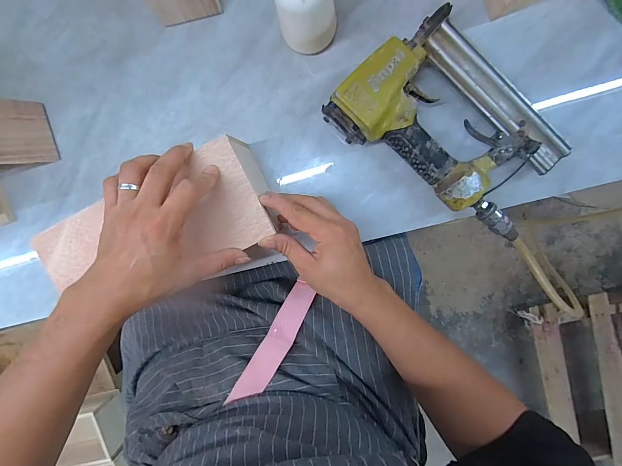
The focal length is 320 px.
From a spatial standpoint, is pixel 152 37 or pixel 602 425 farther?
pixel 602 425

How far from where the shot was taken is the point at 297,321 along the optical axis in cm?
36.9

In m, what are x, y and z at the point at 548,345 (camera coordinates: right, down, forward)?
(0.766, 0.362, 1.009)

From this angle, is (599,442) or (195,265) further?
(599,442)

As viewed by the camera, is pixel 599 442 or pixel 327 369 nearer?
pixel 327 369

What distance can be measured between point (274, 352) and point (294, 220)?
0.503ft

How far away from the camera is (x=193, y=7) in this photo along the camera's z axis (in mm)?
368

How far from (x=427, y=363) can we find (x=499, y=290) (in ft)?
3.098

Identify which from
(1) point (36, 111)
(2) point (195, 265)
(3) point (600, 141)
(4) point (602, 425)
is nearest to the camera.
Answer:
(2) point (195, 265)

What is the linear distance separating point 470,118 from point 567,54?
4.96 inches

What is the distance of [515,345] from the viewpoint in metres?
1.119

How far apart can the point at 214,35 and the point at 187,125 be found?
0.367 ft

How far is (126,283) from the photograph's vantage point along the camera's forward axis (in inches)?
10.60

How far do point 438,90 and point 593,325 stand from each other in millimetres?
1079

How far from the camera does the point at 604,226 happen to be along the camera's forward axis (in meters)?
1.047

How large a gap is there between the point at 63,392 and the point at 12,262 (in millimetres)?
313

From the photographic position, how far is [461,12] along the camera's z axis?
0.358 meters

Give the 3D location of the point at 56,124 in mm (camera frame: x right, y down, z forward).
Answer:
(-332, -141, 418)

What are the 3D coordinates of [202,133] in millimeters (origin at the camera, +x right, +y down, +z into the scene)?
(-137, -127, 402)

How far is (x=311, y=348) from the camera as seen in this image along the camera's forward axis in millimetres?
367

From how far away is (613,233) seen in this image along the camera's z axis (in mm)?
1048

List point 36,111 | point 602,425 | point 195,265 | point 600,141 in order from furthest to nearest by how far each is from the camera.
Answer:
point 602,425, point 36,111, point 600,141, point 195,265

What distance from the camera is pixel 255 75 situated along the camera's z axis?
38.8 cm
